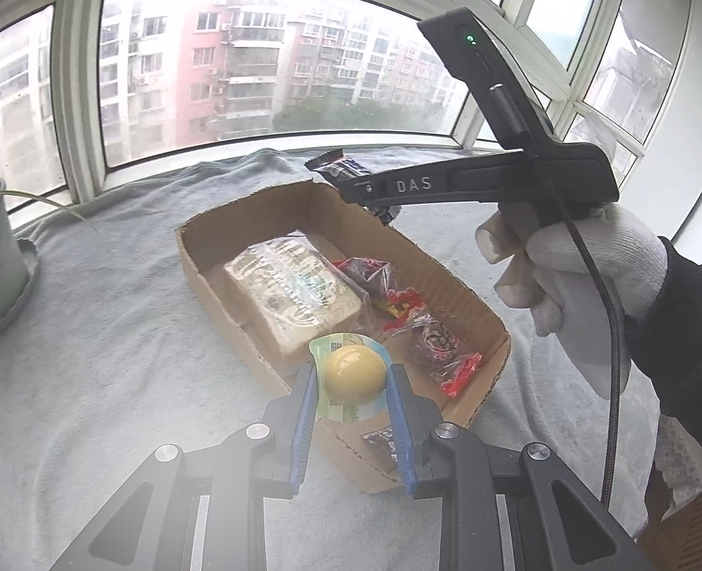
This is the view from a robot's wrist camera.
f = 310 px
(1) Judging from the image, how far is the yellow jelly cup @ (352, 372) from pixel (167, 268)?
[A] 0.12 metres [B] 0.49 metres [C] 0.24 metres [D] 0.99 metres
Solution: C
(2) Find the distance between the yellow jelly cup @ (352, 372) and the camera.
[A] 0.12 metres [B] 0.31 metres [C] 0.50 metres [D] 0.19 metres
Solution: A
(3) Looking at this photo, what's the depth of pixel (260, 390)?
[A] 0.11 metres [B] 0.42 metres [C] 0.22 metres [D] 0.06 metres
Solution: C
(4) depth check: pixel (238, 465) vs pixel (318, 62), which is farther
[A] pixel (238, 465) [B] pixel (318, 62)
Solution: B
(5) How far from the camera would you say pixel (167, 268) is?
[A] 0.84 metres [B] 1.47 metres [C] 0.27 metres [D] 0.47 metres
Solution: C
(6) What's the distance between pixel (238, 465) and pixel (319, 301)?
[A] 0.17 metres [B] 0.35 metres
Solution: A
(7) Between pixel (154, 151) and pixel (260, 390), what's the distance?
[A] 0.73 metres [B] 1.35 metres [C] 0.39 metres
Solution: C
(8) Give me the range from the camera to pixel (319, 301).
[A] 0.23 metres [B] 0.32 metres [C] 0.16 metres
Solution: A
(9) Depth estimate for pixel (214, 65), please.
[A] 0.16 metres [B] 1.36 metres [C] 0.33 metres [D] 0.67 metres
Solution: C
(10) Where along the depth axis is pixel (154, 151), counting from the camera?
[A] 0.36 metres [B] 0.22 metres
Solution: A
